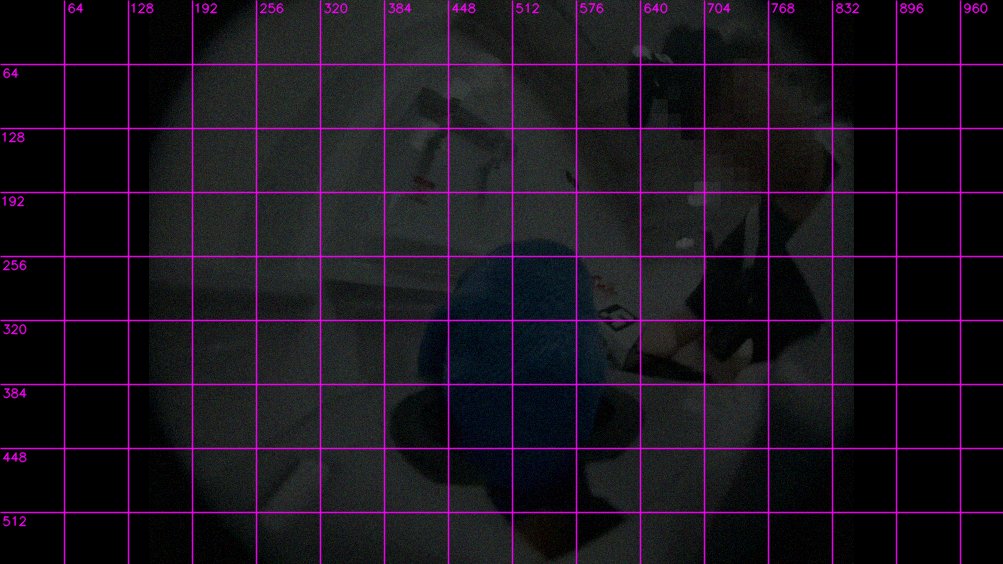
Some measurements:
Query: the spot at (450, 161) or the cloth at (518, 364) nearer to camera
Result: The cloth at (518, 364)
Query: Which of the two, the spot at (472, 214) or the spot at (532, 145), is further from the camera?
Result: The spot at (532, 145)
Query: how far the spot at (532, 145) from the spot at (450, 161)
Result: 0.917 m
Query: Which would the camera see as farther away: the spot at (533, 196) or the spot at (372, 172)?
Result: The spot at (533, 196)
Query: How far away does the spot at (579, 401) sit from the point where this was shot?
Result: 0.056 m
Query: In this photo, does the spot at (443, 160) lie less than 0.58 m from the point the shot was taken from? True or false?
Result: True
